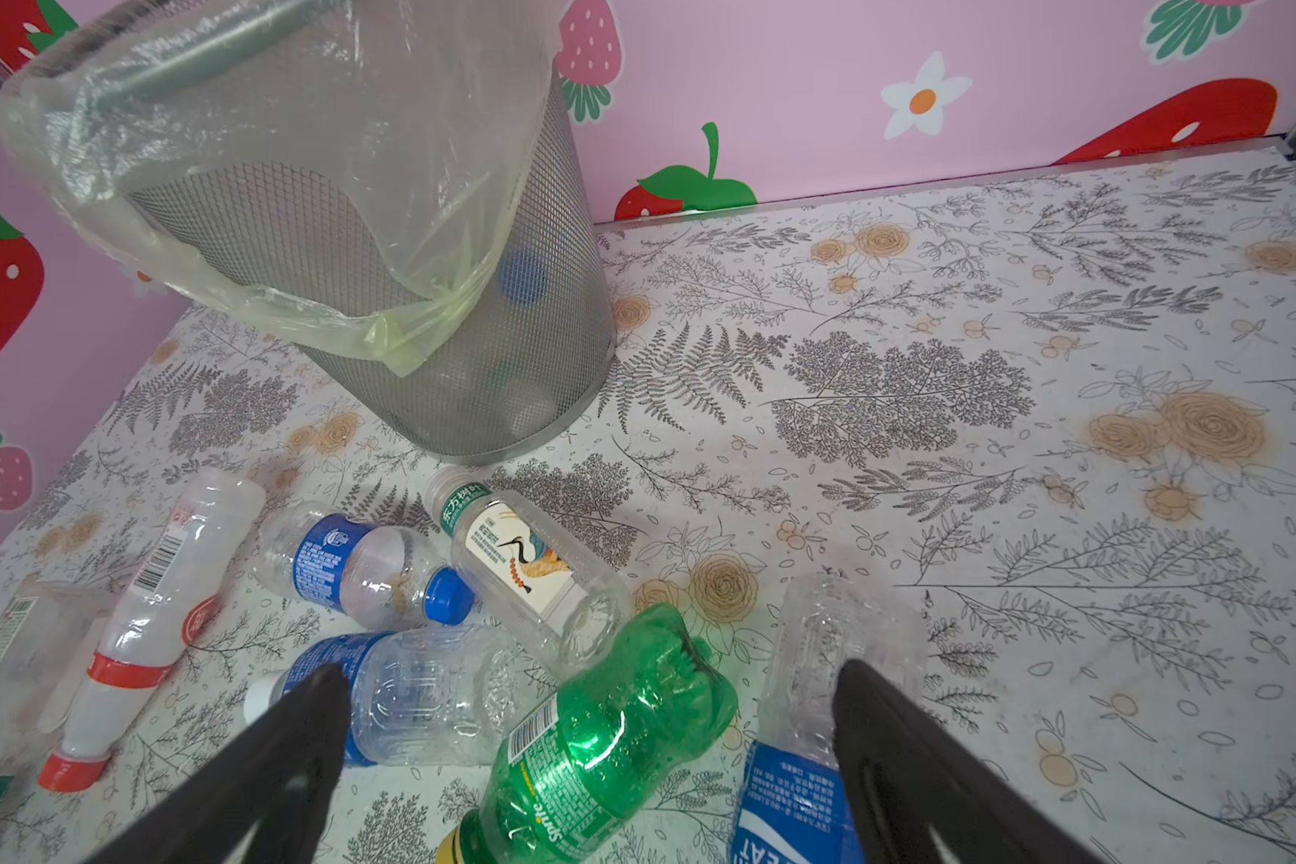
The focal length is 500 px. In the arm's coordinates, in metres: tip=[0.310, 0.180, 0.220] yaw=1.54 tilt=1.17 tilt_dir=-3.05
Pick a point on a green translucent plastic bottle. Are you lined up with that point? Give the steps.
Green translucent plastic bottle: pixel (636, 717)
Spot straight below the gripper: (699, 783)
Offset right in the image ~ -0.019 m
Offset up in the image ~ 0.018 m
Image right, in the arm's axes = (cos(yaw), sin(yaw)) = (cos(1.54), sin(1.54)) = (0.031, 1.000)
Image up, in the arm's axes = (-sin(yaw), cos(yaw)) = (-1.000, 0.031)
Move = offset right * image right + offset up * image up = -0.019 * (0.031, 1.000) + 0.018 * (-1.000, 0.031) = (-0.019, -0.018) m
New position = tip + move = (0.310, 0.180) + (-0.019, -0.018) = (0.291, 0.162) m
Distance to move = sqrt((-0.019)**2 + (-0.018)**2) = 0.026 m
Lined up (within 0.02 m)? 0.026 >= 0.02, so no
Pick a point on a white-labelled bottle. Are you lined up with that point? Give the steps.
White-labelled bottle: pixel (548, 588)
Spot straight below the gripper: (699, 783)
Offset right in the image ~ -0.059 m
Offset up in the image ~ 0.074 m
Image right, in the arm's axes = (cos(yaw), sin(yaw)) = (cos(1.54), sin(1.54)) = (0.031, 1.000)
Image up, in the arm's axes = (-sin(yaw), cos(yaw)) = (-1.000, 0.031)
Move = offset right * image right + offset up * image up = -0.059 * (0.031, 1.000) + 0.074 * (-1.000, 0.031) = (-0.076, -0.057) m
New position = tip + move = (0.310, 0.180) + (-0.076, -0.057) = (0.234, 0.123) m
Distance to move = sqrt((-0.076)**2 + (-0.057)**2) = 0.095 m
Lined up (within 0.02 m)? 0.095 >= 0.02, so no
